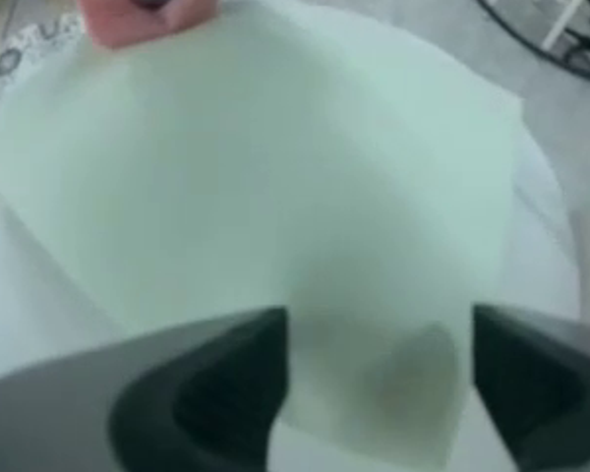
The difference in camera distance, the spot at pixel (567, 172) minus the pale green sheet at (260, 181), is 35 inches.
In this photo, of the spot at pixel (309, 32) and the spot at pixel (400, 195), the more distant one is the spot at pixel (309, 32).
The straight-line distance between the pale green sheet at (260, 181) and the spot at pixel (109, 233) is 3 inches.
In this photo, of the spot at pixel (551, 113) and the spot at pixel (354, 103), the one closer to the camera is the spot at pixel (354, 103).
From the camera's viewpoint, the farther of the spot at pixel (486, 362) and the spot at pixel (109, 233) is the spot at pixel (109, 233).
